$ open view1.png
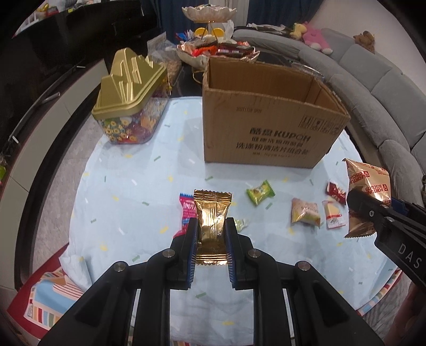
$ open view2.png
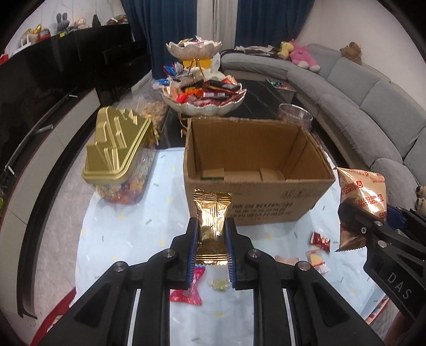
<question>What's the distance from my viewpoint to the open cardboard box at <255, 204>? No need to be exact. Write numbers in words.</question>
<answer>two hundred forty-three millimetres</answer>
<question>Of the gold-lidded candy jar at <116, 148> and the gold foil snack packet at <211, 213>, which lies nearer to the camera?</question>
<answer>the gold foil snack packet</answer>
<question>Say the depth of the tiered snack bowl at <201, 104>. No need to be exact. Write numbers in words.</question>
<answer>four hundred forty-two millimetres</answer>
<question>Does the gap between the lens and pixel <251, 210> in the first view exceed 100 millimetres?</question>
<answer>yes</answer>
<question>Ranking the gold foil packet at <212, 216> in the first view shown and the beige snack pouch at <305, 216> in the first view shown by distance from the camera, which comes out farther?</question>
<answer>the beige snack pouch</answer>
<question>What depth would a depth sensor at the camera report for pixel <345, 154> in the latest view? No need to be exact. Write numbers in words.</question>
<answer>eight hundred twenty-three millimetres</answer>
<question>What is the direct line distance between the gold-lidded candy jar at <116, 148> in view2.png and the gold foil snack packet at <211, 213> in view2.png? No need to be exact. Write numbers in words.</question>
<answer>two hundred forty-six millimetres</answer>
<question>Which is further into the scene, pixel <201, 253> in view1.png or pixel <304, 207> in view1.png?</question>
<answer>pixel <304, 207> in view1.png</answer>
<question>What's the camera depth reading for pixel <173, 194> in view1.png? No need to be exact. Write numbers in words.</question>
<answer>two hundred sixty-nine millimetres</answer>
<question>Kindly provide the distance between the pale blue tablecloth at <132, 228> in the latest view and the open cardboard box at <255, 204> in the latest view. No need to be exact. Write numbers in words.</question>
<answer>two hundred forty-eight millimetres</answer>
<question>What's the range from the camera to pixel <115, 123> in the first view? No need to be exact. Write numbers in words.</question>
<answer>two hundred seventy-two millimetres</answer>
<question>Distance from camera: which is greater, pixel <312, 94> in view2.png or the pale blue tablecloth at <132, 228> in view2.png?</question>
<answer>pixel <312, 94> in view2.png</answer>
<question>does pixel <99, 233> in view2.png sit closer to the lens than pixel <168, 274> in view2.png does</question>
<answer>no</answer>
